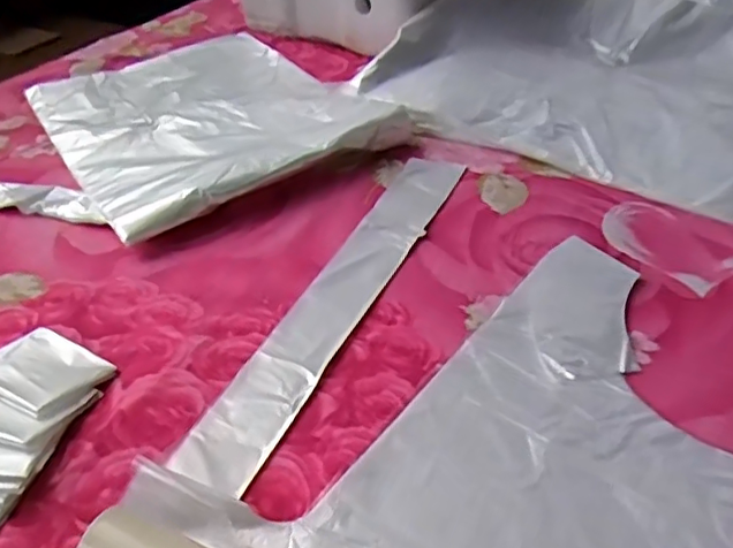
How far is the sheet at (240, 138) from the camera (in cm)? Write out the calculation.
Edges: (102, 215), (398, 105)
Physical size ≈ 34.4 cm
Size in pixels = √((398 - 102)² + (215 - 105)²) = 316 px
Focal length ≈ 670 px
Distance from the camera = focal length × physical size / size in pixels = 670 × 34.4 / 316 = 72.9 cm
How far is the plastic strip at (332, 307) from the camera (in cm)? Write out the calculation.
Edges: (452, 162), (199, 482)
Physical size ≈ 32.2 cm
Size in pixels = √((452 - 199)² + (482 - 162)²) = 408 px
Distance from the camera = focal length × physical size / size in pixels = 670 × 32.2 / 408 = 52.9 cm
